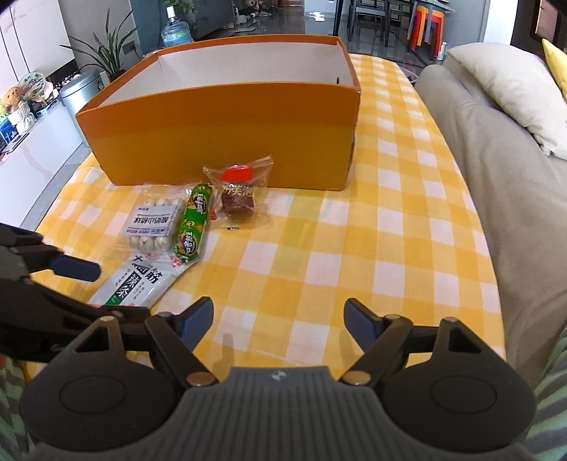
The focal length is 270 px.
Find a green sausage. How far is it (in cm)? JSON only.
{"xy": [192, 223], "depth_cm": 22.3}
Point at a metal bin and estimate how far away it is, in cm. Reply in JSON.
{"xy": [79, 92], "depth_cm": 87.5}
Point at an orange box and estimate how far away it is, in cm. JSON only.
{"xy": [219, 141], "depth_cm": 22.8}
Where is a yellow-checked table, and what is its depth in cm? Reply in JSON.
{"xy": [372, 230], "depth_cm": 23.3}
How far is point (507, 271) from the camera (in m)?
0.289
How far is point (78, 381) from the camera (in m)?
0.043
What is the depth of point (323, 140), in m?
0.217
